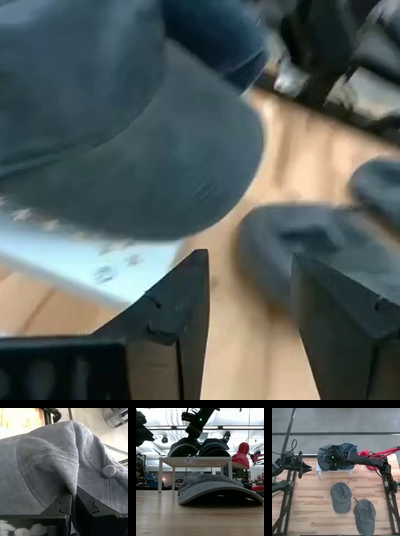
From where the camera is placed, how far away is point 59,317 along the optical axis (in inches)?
12.70

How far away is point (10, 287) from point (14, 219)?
162 mm

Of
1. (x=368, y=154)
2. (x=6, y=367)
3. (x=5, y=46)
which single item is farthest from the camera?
(x=368, y=154)

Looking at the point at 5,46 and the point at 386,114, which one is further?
the point at 386,114

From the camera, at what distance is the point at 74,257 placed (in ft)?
0.632

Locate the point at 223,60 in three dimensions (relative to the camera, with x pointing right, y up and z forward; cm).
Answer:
(2.0, 11.5, 29.7)

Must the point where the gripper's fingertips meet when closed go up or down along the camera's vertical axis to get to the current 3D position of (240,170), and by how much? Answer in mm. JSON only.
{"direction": "up", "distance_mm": 38}

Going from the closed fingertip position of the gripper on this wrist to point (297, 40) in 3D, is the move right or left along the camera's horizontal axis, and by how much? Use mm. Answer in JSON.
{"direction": "right", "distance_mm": 45}

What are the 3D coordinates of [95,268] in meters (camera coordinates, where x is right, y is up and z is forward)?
(-0.054, -0.036, 0.191)

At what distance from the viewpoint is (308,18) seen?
20.3cm

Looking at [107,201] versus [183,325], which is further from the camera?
[107,201]

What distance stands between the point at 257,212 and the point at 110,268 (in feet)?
0.842

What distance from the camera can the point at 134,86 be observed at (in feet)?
0.622

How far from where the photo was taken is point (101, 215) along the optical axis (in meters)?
0.194

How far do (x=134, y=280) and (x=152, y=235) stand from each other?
0.092ft

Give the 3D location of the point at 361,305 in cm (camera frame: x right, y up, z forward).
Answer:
(3.2, -2.1, 6.9)

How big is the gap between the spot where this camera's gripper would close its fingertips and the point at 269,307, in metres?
0.288

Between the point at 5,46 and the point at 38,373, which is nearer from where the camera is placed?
the point at 38,373

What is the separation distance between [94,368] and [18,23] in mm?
166

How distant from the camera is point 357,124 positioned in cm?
70.1

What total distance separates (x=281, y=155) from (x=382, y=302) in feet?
1.686

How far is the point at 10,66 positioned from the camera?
159mm

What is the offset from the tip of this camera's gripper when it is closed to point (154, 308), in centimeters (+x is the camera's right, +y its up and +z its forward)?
(-2.6, -0.1, -3.8)

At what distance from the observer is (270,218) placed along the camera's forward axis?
1.351 ft

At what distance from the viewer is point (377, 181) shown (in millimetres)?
554

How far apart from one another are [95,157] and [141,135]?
0.026 meters

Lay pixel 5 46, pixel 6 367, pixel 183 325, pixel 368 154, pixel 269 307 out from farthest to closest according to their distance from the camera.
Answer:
pixel 368 154 > pixel 269 307 > pixel 5 46 > pixel 183 325 > pixel 6 367
